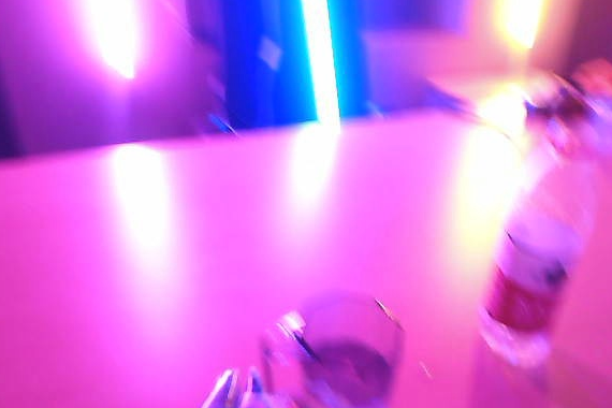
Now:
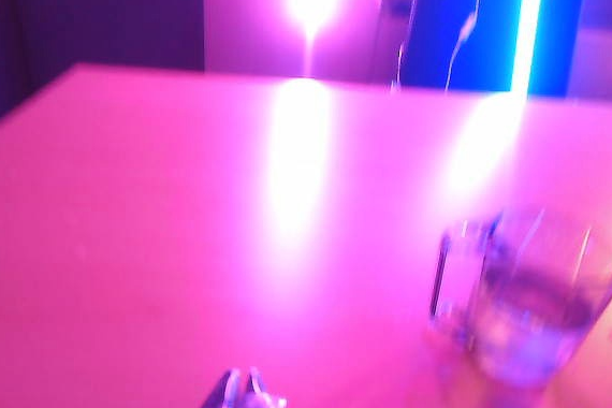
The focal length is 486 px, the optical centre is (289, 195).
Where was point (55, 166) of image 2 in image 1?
out of view
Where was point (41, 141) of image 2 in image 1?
out of view
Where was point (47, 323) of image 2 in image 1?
out of view
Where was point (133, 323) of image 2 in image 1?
out of view
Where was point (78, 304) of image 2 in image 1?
out of view
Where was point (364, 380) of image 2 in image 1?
out of view
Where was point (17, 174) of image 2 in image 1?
out of view
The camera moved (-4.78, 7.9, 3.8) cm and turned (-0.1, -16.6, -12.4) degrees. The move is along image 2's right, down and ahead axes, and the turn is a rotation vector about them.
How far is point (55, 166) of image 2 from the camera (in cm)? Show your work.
Same point in image 1: out of view, so can't triangulate
Depth by eye ≈ 56.0 cm
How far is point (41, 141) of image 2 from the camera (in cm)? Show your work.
Same point in image 1: out of view, so can't triangulate
Depth by eye ≈ 61.7 cm
